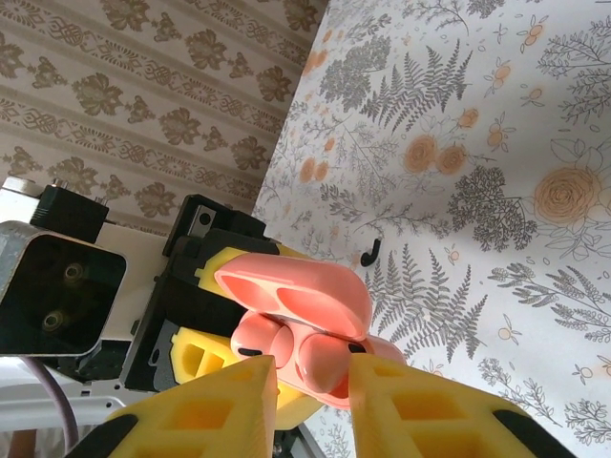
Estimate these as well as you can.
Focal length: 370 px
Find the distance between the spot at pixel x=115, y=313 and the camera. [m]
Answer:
Roughly 0.168 m.
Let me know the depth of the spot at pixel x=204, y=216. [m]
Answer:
Maybe 0.186 m.
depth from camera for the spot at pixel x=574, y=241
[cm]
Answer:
It's 24.0 cm away.
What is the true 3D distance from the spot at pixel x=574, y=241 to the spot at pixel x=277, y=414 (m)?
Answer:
Estimated: 0.223 m.
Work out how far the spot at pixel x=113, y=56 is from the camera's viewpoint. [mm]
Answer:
Its depth is about 594 mm.
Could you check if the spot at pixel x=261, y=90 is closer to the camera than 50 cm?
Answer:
No
